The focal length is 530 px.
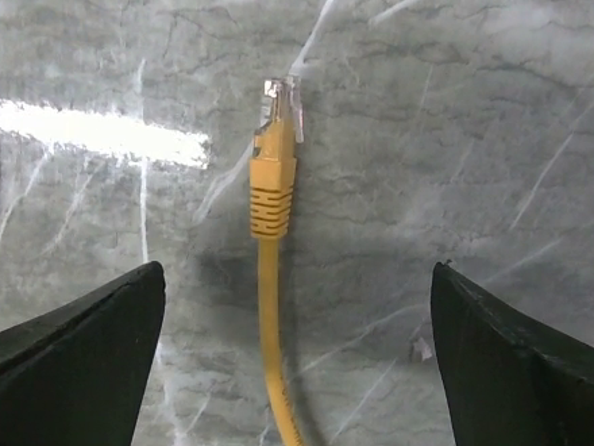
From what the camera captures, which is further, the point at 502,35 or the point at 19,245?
the point at 19,245

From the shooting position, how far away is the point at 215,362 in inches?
7.06

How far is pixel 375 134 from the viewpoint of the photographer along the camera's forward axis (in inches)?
5.86

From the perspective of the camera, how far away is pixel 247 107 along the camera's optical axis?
150mm

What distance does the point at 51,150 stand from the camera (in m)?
0.160

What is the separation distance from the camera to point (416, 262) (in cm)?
16.0

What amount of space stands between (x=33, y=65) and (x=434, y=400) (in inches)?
6.35

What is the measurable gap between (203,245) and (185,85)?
4.8 centimetres

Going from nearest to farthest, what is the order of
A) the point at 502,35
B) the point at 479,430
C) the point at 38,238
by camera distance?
the point at 479,430, the point at 502,35, the point at 38,238

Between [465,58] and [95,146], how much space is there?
108mm

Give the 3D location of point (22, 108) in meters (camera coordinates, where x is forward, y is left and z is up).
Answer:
(0.157, 0.080, 0.033)

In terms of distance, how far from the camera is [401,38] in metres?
0.140

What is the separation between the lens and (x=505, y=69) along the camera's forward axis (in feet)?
0.458

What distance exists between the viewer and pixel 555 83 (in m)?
0.140

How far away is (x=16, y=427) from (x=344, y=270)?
10.3 centimetres

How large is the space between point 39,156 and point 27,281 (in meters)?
0.043

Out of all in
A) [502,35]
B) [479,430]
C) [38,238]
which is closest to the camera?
[479,430]

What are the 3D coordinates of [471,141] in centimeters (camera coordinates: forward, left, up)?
(14.7, -4.9, 2.3)

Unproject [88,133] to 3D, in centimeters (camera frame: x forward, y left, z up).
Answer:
(15.7, 6.1, 2.6)

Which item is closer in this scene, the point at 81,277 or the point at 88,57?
the point at 88,57

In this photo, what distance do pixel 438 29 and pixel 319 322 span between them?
3.70 inches

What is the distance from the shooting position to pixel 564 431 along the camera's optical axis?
6.8cm

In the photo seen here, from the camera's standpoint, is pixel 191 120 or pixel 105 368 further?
pixel 191 120
